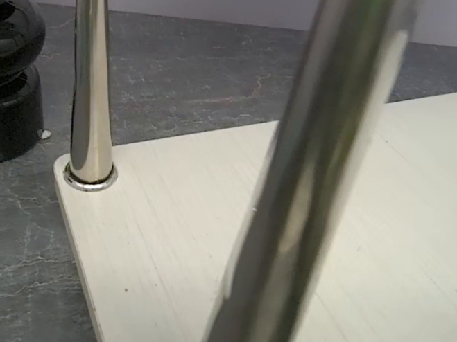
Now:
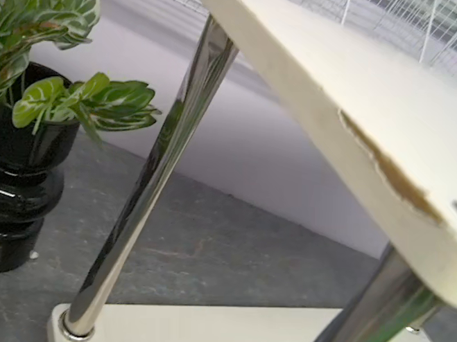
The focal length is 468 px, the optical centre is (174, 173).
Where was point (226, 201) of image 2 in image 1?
[278, 34]
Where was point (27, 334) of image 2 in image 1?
[49, 216]
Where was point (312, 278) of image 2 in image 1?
[411, 87]
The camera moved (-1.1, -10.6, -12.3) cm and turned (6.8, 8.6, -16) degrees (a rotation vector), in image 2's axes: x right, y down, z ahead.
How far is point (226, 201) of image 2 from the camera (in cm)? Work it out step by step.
Same point in image 1: (278, 34)
Lens distortion: small, but non-square pixels can throw off triangulation
Estimated depth ≈ 76.0 cm
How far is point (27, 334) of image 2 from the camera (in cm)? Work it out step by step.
Same point in image 1: (49, 216)
Lens distortion: small, but non-square pixels can throw off triangulation
Estimated depth ≈ 43.8 cm
